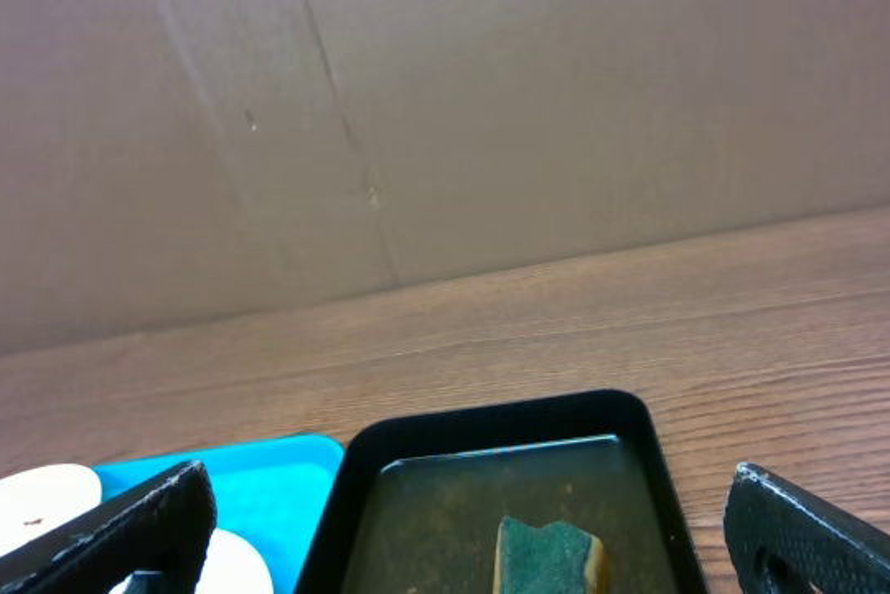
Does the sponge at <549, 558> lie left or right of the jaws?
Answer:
right
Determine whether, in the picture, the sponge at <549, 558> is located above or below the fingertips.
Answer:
below
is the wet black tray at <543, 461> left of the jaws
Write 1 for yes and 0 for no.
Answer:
0
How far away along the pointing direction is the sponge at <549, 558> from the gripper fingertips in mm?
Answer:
104
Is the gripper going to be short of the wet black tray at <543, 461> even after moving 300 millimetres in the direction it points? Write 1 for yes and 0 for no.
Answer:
0
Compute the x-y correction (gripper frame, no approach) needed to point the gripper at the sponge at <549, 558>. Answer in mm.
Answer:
38 to the right, then 144 down
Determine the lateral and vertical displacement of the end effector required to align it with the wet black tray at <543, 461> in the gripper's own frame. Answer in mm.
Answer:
48 to the right, then 168 down
